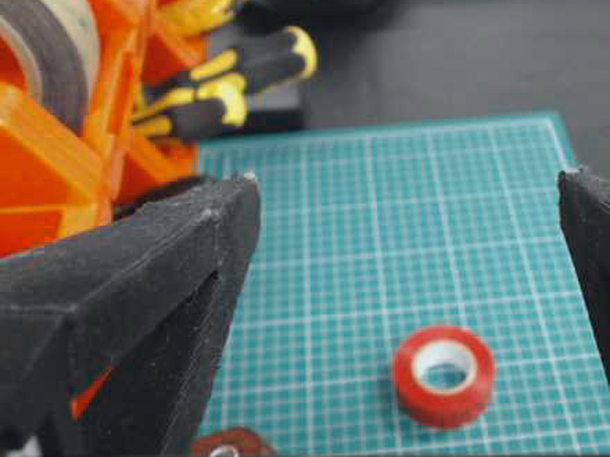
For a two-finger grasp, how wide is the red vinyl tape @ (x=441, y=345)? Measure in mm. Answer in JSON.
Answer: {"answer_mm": 58}
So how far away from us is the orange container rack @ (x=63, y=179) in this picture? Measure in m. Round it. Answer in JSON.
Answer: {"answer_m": 0.29}
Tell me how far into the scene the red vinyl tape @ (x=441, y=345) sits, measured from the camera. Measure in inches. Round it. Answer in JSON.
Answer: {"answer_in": 21}
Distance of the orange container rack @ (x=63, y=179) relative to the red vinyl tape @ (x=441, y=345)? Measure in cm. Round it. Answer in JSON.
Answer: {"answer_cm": 30}
